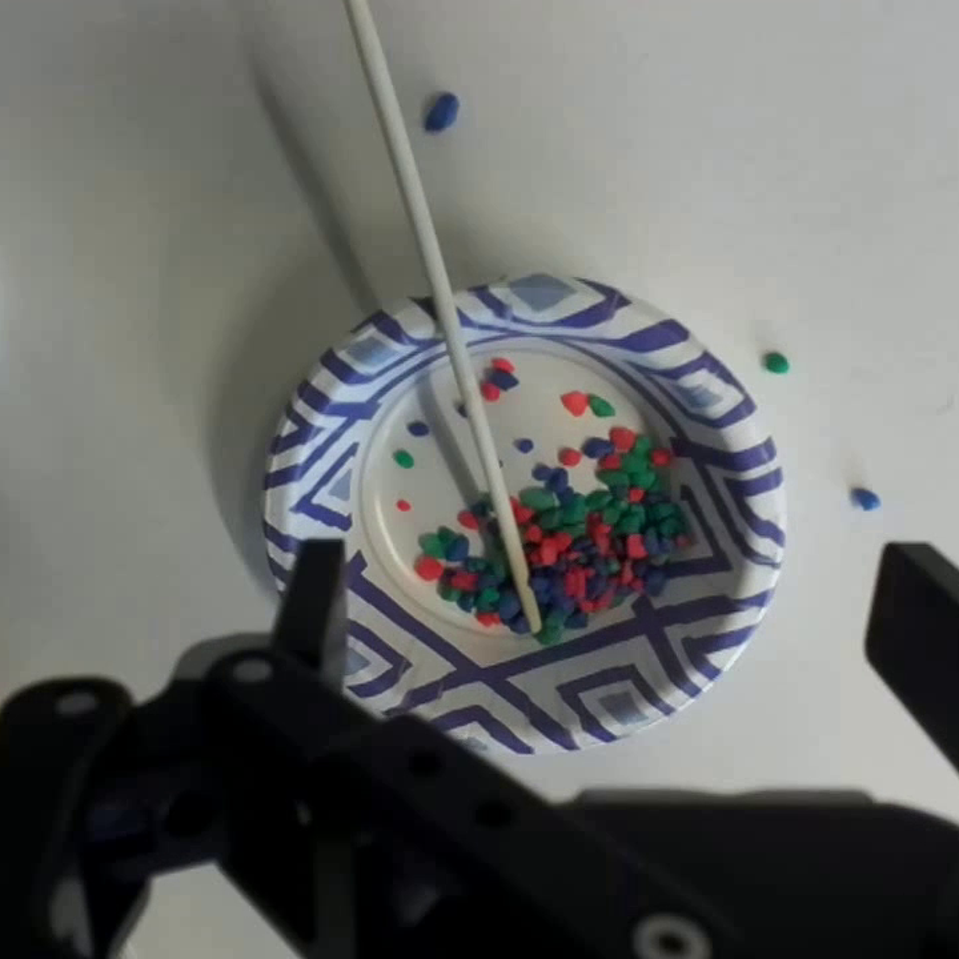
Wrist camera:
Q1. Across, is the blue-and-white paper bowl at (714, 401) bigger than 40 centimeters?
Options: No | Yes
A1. No

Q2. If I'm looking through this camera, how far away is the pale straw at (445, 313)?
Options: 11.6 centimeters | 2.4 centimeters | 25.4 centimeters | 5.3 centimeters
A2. 25.4 centimeters

